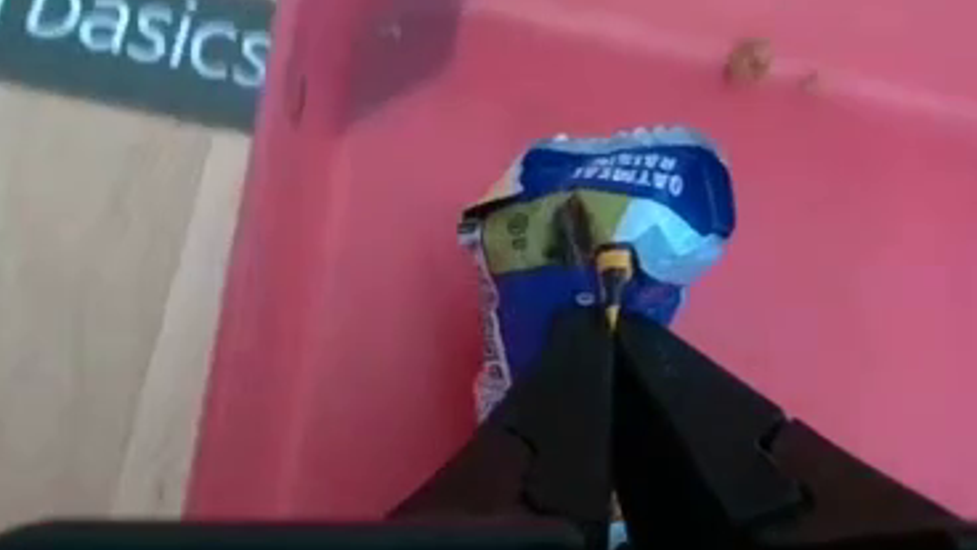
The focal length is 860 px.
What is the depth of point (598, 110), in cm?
15.8
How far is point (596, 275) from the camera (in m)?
0.10
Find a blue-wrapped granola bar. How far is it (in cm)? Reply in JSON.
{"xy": [606, 219], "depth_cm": 10.4}
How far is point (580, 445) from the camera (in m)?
0.07
